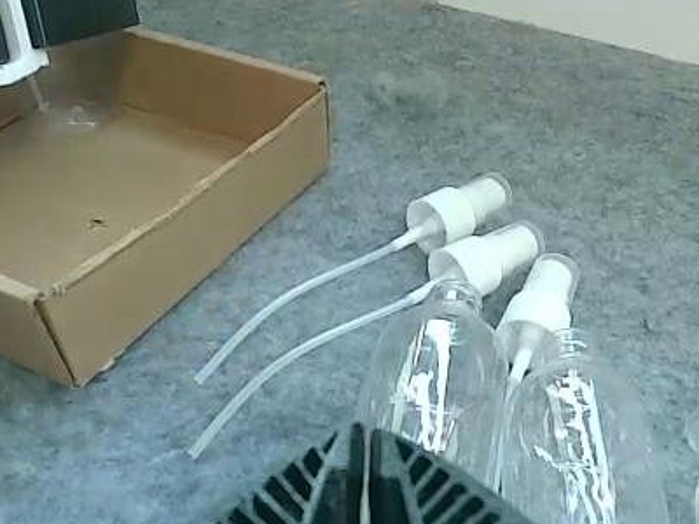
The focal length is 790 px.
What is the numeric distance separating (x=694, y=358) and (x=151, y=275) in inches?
7.24

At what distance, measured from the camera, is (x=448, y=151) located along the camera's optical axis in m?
0.36

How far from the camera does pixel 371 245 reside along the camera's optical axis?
0.31 m

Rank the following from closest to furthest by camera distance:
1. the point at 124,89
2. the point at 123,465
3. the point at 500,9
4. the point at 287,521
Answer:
the point at 287,521 < the point at 123,465 < the point at 124,89 < the point at 500,9

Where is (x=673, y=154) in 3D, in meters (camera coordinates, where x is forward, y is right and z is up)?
(0.352, 0.148, 0.049)

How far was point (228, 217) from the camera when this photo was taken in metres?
0.29

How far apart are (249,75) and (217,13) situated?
5.90 inches

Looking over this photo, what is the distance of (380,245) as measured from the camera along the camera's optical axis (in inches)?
12.20

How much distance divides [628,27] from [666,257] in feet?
0.60

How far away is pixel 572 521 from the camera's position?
0.21 metres

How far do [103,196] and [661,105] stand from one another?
10.44 inches

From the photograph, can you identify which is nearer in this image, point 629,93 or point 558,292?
point 558,292

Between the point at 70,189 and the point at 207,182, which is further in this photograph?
the point at 70,189

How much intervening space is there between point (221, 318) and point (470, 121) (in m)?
0.17

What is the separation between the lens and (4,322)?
24.7cm

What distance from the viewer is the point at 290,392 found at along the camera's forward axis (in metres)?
0.26

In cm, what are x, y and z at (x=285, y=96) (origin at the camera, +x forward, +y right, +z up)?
(34.1, -2.7, 7.0)

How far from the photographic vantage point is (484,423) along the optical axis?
242 mm

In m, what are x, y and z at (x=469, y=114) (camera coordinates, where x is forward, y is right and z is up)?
(0.383, 0.058, 0.072)

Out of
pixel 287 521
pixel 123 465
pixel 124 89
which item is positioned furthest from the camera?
pixel 124 89

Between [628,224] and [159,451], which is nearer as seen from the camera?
[159,451]

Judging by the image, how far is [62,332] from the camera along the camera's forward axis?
0.782 ft

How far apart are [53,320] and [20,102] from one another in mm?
178
